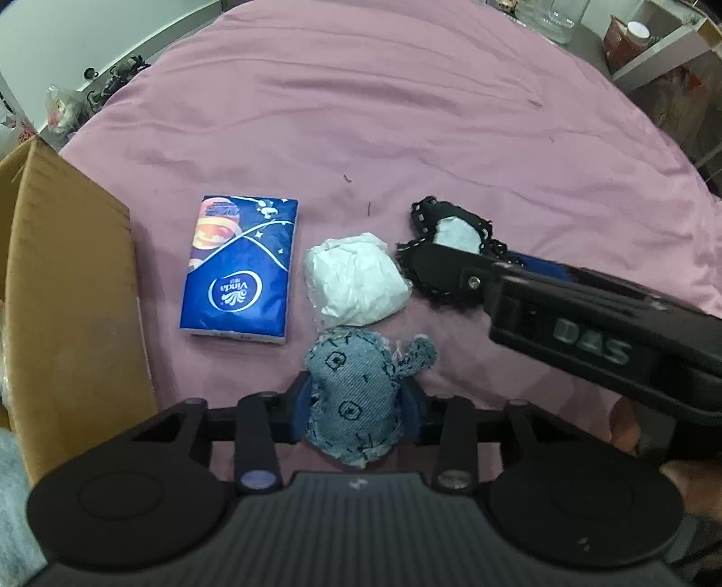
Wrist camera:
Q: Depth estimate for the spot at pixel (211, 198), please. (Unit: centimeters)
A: 15.8 centimetres.
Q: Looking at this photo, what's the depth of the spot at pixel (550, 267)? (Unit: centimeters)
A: 14.7 centimetres.
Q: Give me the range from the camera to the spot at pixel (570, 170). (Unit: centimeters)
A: 21.6 centimetres.
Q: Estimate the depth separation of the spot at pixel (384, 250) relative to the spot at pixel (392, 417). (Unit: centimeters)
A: 2.7 centimetres.
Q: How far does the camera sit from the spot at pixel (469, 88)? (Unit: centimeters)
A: 23.2 centimetres.
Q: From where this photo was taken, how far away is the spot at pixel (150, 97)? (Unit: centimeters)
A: 19.6 centimetres.
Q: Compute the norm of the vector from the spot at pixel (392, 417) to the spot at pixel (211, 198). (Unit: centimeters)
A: 13.8 centimetres.
